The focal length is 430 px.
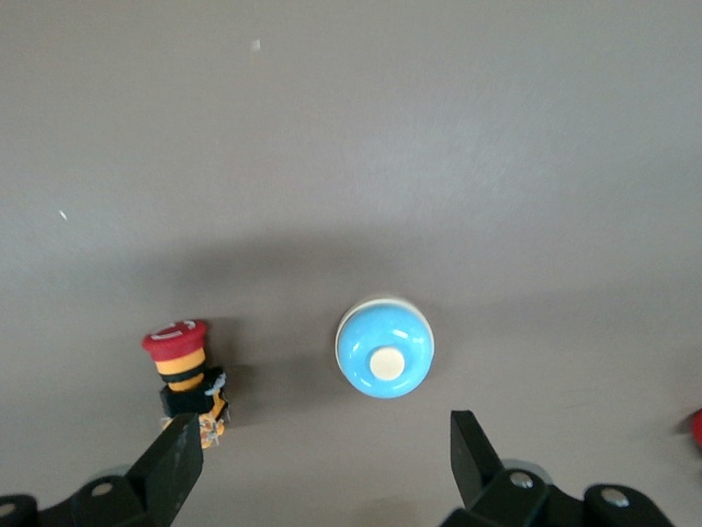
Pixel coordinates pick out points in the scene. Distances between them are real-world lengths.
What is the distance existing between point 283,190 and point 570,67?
0.636ft

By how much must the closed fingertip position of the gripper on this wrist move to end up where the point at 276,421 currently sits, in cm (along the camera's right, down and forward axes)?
(-4.2, 4.8, 12.9)

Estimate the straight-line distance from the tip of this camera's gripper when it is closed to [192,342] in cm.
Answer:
13.3

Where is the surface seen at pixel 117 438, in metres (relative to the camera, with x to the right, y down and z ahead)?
(-0.165, 0.122, 0.295)

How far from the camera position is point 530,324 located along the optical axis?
28.1 centimetres

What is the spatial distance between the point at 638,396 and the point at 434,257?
171 millimetres

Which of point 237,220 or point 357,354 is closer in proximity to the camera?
point 357,354

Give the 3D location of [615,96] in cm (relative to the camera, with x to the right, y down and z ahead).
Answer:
(16.3, -10.5, 26.1)

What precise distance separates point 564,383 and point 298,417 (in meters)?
0.18

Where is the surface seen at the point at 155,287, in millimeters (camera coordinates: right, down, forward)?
(-132, 15, 281)

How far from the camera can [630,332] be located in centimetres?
28.1

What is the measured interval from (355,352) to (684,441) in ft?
0.79

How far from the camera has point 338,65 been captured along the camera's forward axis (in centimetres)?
26.1

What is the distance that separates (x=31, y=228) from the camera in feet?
0.91

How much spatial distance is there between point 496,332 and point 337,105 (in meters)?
0.18

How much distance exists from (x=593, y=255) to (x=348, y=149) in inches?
6.81

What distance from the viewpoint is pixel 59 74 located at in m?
0.26

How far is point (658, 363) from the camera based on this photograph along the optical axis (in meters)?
0.28

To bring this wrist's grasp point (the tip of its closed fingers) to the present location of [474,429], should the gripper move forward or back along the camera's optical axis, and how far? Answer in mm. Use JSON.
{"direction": "back", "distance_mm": 32}

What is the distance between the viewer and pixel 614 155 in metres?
0.27

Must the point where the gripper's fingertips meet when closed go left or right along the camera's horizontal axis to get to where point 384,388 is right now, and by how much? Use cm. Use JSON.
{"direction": "right", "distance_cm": 2.9}

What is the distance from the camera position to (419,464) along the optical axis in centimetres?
29.6

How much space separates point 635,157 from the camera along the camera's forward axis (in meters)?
0.27

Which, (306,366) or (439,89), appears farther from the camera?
(306,366)
